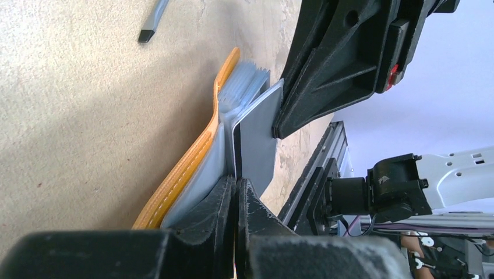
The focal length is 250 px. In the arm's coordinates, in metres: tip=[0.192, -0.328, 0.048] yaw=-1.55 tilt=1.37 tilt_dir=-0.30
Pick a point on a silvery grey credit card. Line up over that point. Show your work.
Silvery grey credit card: pixel (259, 133)
Where the gripper would land: (187, 188)
Offset right in the image ≈ 0.005 m
Offset up in the image ≈ 0.031 m
Image right, in the arm's axes = (cos(yaw), sin(yaw)) = (cos(-1.55), sin(-1.55)) = (0.021, -1.000)
Image up, in the arm's axes = (-sin(yaw), cos(yaw)) = (1.000, 0.021)
Move = offset right * image right + offset up * image up = 0.005 * (0.021, -1.000) + 0.031 * (1.000, 0.021) = (0.031, -0.004) m
New position = tip + move = (0.192, -0.328) + (0.031, -0.004) = (0.223, -0.332) m
Distance to move = sqrt(0.031^2 + (-0.004)^2) = 0.031 m
Lined up already (within 0.02 m)? 0.031 >= 0.02, so no
